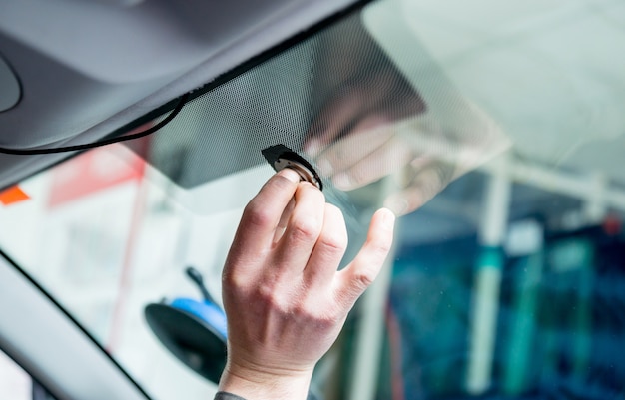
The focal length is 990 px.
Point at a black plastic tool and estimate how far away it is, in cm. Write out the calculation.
Location: (293, 163)
Edges: (263, 149), (322, 183)
Size in pixels = √((322 - 263)² + (183 - 149)²) = 68 px
Actual size ≈ 4.8 cm
Depth = focal length · actual size / size in pixels = 990 · 4.8 / 68 = 69.9 cm
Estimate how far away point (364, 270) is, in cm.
67.0
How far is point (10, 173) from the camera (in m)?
0.81
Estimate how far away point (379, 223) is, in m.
0.68
